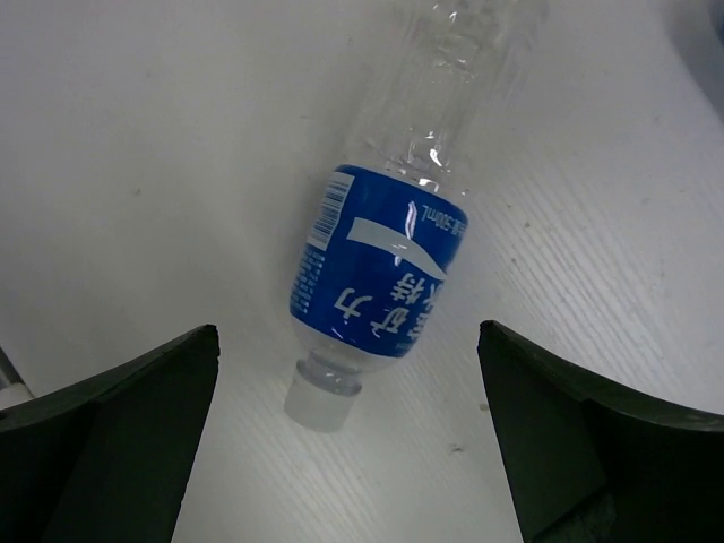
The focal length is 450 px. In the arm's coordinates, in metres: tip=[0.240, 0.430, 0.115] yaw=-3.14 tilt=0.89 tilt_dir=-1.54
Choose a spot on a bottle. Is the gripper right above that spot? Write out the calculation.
Bottle: at (386, 236)
Where the gripper would land: (353, 324)
Error right in the picture ≈ 0.013 m
Error up in the picture ≈ 0.034 m
Picture right, in the arm's axes = (cos(yaw), sin(yaw)) = (cos(-3.14), sin(-3.14)) = (-1.000, -0.002)
Picture up, in the arm's axes = (-sin(yaw), cos(yaw)) = (0.002, -1.000)
Move = error right * picture right + error up * picture up = 0.013 * (-1.000, -0.002) + 0.034 * (0.002, -1.000) = (-0.013, -0.034) m
Target = tip + move = (0.240, 0.430) + (-0.013, -0.034) = (0.227, 0.396) m
Length of the move = sqrt((-0.013)^2 + (-0.034)^2) = 0.036 m
Lined up (within 0.02 m)? 0.036 >= 0.02, so no
